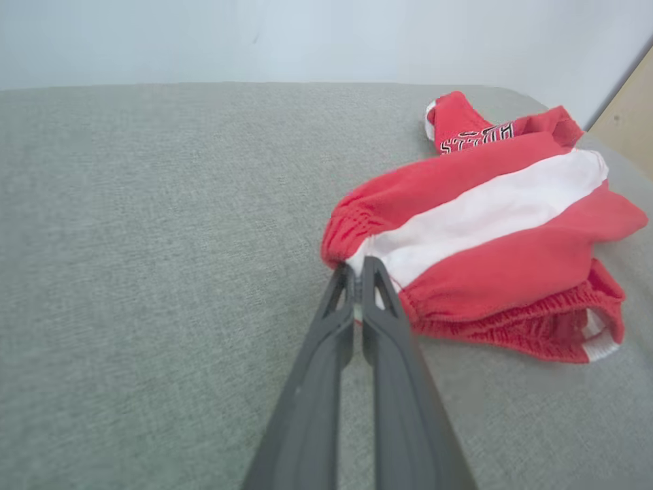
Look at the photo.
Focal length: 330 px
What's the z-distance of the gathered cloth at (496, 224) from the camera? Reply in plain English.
Approximately 6.3 in.
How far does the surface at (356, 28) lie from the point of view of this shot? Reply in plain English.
The camera is 21.1 in from the surface at (356, 28).
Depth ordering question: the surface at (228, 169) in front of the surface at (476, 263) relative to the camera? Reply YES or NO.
NO
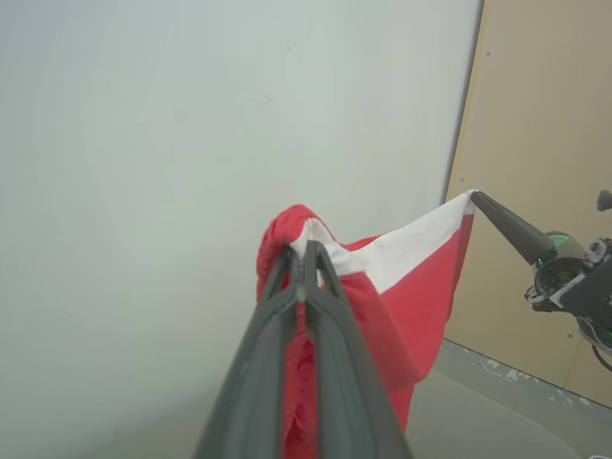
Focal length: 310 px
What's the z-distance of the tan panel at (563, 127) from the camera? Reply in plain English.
Approximately 40.8 in.
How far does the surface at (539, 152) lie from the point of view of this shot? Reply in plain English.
The camera is 42.5 in from the surface at (539, 152).
